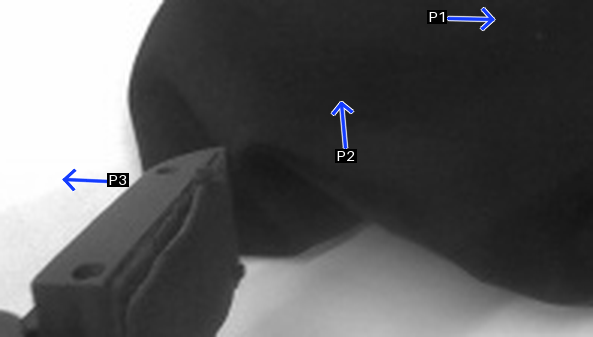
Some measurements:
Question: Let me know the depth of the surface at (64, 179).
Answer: Roughly 5.5in.

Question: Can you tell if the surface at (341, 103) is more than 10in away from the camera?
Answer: Nope.

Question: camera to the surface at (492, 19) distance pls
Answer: Roughly 6.0in.

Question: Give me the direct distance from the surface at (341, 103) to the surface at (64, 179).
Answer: Roughly 2.3in.

